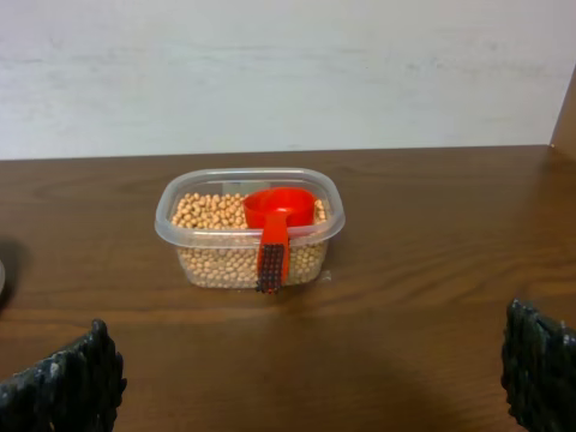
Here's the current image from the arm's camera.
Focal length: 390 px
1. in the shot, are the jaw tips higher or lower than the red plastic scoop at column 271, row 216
Lower.
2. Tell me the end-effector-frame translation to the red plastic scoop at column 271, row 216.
24 mm to the left, then 66 mm down, then 222 mm forward.
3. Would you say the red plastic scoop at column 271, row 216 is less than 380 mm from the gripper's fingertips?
Yep.
